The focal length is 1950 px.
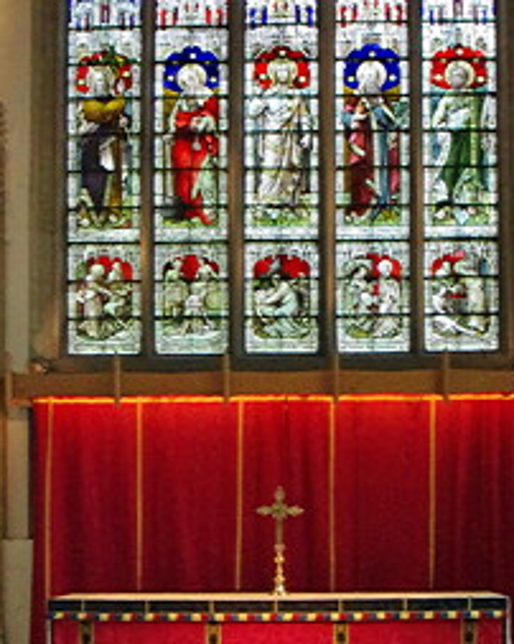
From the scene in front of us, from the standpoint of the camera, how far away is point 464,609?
10.9 metres

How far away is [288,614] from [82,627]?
3.80 ft

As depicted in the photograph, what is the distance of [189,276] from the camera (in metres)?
13.3

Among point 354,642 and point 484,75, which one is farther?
point 484,75

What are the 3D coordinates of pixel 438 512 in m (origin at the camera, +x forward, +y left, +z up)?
(12.69, -1.19, -1.25)

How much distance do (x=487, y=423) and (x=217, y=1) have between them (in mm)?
3500

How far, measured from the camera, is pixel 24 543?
12.8 metres

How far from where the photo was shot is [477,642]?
35.7ft

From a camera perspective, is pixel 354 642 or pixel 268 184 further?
pixel 268 184

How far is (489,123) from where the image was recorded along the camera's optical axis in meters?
13.3

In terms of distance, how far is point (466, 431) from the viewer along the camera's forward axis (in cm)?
1272

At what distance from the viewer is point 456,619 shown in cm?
1087

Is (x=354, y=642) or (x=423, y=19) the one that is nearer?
(x=354, y=642)

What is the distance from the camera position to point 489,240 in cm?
1326

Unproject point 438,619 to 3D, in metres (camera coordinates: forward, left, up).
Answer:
(10.87, -1.02, -1.67)

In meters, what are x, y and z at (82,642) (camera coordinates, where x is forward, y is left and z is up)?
(10.87, 0.97, -1.79)

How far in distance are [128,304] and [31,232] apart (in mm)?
832

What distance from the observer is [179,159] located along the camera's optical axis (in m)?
13.4

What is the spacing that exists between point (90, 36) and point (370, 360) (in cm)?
298

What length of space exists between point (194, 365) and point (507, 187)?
8.01 ft

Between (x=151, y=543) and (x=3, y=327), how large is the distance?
5.70 feet
